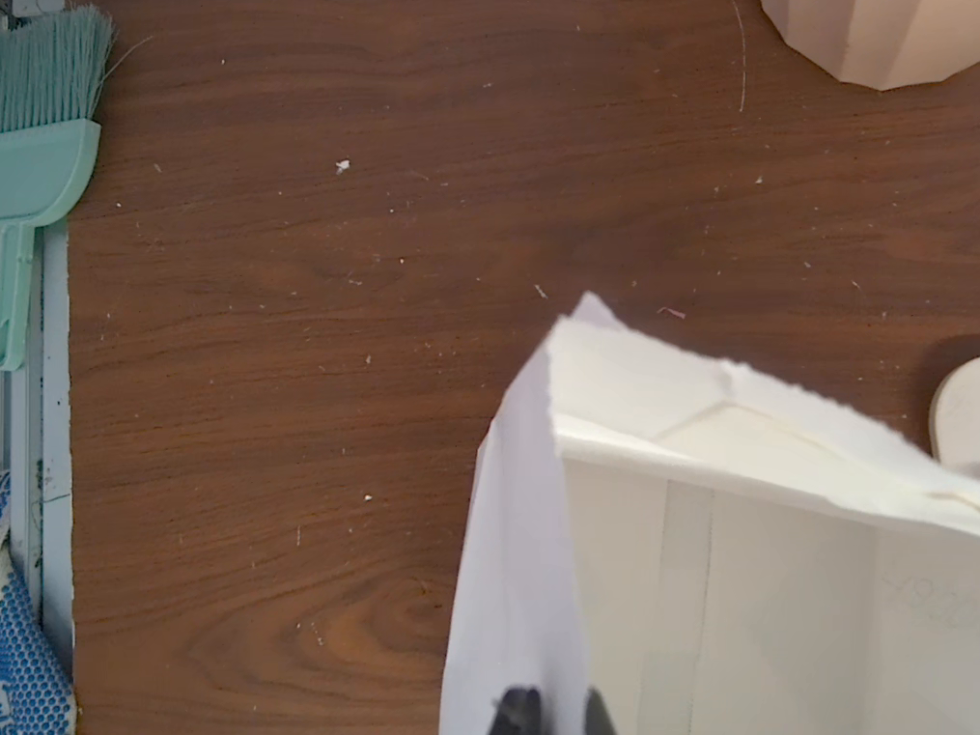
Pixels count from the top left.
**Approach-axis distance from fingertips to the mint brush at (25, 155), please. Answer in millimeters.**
327 millimeters.

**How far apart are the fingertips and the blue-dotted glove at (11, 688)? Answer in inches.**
15.8 inches.

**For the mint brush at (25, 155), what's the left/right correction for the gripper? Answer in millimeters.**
309 millimeters to the left.

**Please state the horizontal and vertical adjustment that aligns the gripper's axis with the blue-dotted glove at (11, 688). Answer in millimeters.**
283 millimeters to the left; 232 millimeters down.

